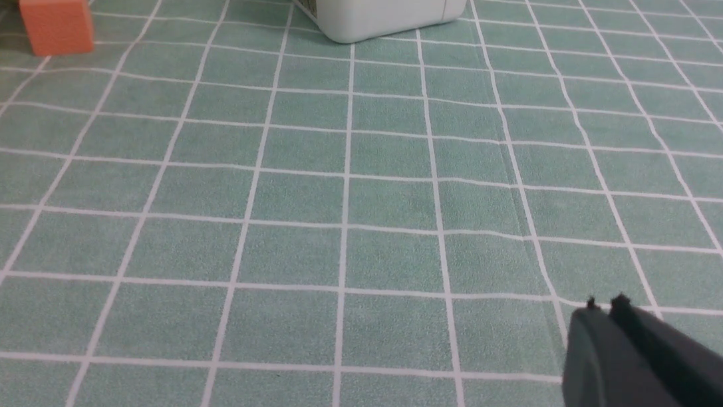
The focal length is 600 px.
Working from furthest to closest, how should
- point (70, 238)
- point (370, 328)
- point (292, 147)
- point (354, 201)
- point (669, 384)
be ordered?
point (292, 147)
point (354, 201)
point (70, 238)
point (370, 328)
point (669, 384)

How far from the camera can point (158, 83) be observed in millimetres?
377

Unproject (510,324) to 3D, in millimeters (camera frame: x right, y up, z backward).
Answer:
(65, -53, -261)

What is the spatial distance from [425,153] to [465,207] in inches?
1.89

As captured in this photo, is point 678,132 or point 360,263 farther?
point 678,132

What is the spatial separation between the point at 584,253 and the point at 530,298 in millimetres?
46

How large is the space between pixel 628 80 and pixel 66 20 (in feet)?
1.23

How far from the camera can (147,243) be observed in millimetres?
280

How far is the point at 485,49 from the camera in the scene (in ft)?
1.46

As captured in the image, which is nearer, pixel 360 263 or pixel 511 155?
pixel 360 263

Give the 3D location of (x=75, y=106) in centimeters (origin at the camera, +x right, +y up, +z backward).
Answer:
(-16.5, 5.6, -35.2)

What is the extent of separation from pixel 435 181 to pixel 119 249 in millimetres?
162

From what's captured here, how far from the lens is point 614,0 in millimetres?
532

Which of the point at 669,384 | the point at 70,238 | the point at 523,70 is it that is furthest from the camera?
the point at 523,70

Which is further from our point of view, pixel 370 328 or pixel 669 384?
pixel 370 328

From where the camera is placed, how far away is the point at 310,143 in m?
0.34

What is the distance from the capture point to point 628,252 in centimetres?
29.9

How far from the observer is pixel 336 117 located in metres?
0.37

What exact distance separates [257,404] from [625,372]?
6.49 inches

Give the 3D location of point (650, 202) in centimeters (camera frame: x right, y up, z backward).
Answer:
(15.8, 0.1, -33.0)

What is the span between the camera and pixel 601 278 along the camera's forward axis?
285 millimetres

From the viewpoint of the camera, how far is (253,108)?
0.37 metres

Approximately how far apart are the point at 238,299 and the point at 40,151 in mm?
148
